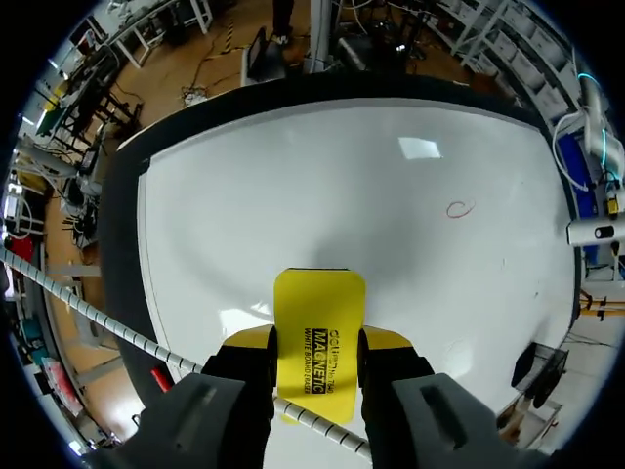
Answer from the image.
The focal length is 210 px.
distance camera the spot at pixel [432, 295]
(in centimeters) The z-distance from the camera to the spot at pixel [432, 295] is 18.7 centimetres.
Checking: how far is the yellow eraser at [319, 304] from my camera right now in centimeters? The z-distance from the camera to the yellow eraser at [319, 304] is 10.0 centimetres.
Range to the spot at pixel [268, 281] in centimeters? The spot at pixel [268, 281] appears at a camera distance of 18.5 centimetres.
